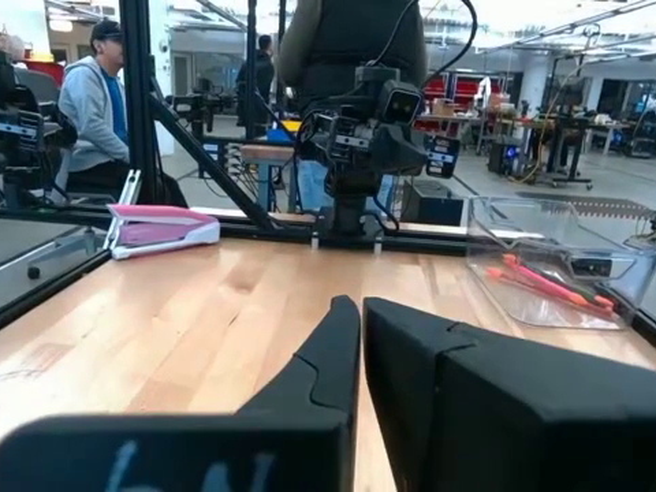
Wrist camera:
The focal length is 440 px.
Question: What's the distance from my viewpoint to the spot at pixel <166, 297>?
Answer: It's 55.1cm away.

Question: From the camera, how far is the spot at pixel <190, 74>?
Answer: 414.0cm.

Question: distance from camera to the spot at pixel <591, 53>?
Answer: The camera is 463.6cm from the spot at pixel <591, 53>.

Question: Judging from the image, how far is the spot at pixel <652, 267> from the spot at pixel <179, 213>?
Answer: I'd say 65.7cm.

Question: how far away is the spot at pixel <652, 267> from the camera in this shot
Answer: 53.1cm.

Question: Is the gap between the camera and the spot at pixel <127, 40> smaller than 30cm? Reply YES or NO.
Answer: NO

